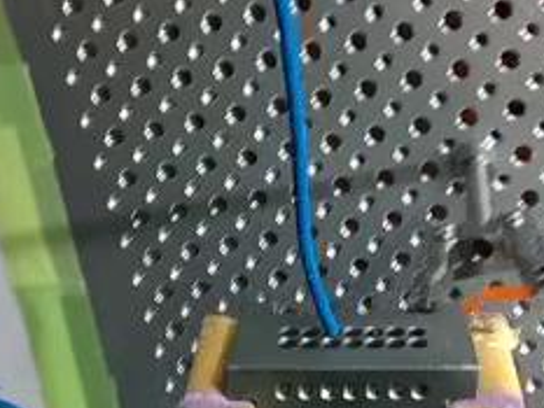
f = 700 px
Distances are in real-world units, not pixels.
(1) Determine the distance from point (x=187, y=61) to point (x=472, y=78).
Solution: 12.4 centimetres
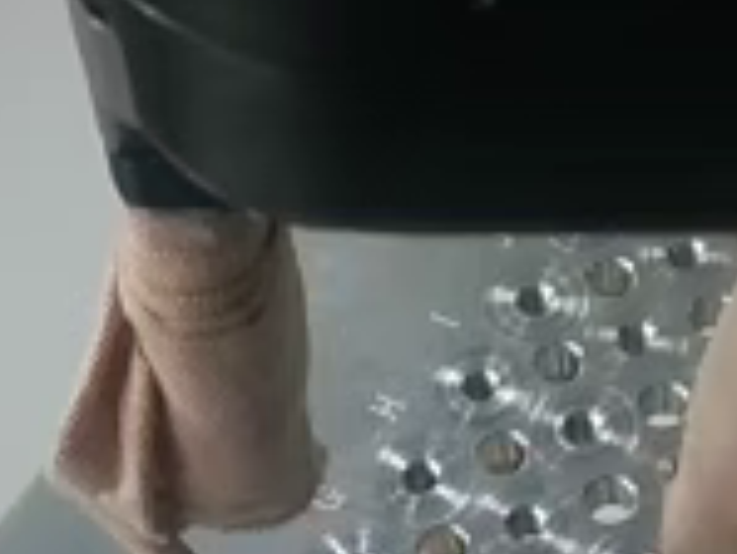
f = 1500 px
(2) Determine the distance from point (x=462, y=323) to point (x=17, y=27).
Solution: 118.7 centimetres
